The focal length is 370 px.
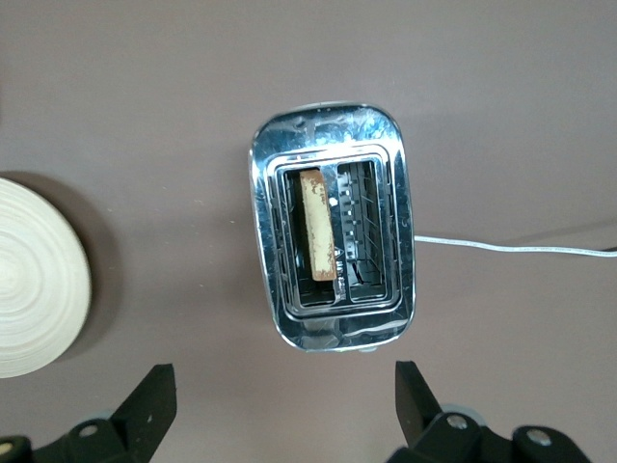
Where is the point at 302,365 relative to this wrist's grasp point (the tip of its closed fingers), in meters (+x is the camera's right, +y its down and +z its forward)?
(-0.003, 0.148, 0.421)

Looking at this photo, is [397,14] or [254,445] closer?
[397,14]

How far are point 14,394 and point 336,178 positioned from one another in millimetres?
640

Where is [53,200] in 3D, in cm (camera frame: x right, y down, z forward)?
(-37.8, -4.8, 54.2)

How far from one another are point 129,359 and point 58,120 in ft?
1.218

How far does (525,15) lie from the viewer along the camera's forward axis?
0.491 metres

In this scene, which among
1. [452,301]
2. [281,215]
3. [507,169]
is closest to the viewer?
[281,215]

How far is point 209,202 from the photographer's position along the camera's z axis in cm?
54.0

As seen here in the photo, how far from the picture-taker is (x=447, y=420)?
105 millimetres

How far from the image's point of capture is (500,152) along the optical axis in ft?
1.716

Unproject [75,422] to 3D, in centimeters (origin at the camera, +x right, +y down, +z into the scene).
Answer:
(-38.6, 31.2, 60.6)

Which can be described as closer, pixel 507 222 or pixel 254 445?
pixel 507 222

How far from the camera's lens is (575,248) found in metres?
0.547

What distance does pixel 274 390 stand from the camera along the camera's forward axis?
592 millimetres

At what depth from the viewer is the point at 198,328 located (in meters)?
0.575

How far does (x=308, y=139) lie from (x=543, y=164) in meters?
0.378

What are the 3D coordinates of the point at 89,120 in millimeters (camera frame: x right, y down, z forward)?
(-312, -159, 520)

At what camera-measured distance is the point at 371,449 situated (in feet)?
2.004

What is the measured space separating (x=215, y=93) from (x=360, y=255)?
29.9 centimetres

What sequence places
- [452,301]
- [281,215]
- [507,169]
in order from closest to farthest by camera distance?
1. [281,215]
2. [507,169]
3. [452,301]

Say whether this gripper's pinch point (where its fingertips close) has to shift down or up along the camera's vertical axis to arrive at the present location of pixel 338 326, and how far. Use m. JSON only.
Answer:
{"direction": "down", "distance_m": 0.036}

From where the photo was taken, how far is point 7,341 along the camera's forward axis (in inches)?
22.09

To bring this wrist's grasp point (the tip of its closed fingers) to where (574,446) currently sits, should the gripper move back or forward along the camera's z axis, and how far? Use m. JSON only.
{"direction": "back", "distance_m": 0.070}

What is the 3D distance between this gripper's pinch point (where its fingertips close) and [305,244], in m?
0.218

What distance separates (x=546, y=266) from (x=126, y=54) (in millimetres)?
672

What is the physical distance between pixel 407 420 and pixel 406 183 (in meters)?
0.263

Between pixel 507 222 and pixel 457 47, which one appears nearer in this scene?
pixel 457 47
